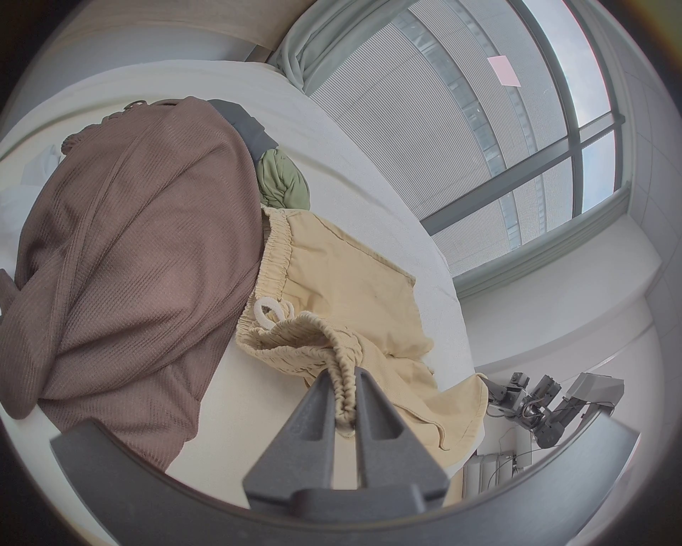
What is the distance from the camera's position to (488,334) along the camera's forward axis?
1538mm

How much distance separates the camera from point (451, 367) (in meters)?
0.574

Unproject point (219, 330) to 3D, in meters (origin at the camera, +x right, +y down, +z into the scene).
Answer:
(-0.110, 0.052, 0.145)

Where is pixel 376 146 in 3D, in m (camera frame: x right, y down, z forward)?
(0.237, -0.840, 1.066)

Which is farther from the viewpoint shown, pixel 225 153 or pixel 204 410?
pixel 225 153

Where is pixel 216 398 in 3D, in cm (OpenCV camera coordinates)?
(-11.0, 11.1, 12.4)

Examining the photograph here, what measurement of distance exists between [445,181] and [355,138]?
0.750m

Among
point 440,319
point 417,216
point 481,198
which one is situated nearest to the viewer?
point 440,319

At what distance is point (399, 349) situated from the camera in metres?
0.298

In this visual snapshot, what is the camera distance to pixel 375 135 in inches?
39.68

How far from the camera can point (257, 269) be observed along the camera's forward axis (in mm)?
183

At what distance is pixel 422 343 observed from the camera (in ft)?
1.176

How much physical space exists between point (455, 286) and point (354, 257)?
178.4cm

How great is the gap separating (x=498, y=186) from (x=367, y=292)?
152.6 centimetres

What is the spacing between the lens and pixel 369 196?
0.612 meters

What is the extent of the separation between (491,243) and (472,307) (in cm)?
72.7

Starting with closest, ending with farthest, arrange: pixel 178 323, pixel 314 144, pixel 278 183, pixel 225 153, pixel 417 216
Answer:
pixel 178 323 < pixel 225 153 < pixel 278 183 < pixel 314 144 < pixel 417 216

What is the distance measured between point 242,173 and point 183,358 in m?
0.209

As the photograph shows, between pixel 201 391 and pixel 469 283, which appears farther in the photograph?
pixel 469 283

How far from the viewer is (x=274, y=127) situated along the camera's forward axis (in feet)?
1.166

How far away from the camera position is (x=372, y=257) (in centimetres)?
40.8

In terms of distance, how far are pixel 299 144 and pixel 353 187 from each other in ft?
0.687

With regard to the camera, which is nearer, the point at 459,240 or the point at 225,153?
the point at 225,153
